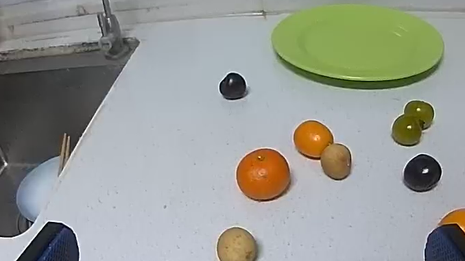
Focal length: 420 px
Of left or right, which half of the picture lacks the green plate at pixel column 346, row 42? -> left
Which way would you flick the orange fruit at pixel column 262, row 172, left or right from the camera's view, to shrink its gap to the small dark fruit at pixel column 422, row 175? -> right
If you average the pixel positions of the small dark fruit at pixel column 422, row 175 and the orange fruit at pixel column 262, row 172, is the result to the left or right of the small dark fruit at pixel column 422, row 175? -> left
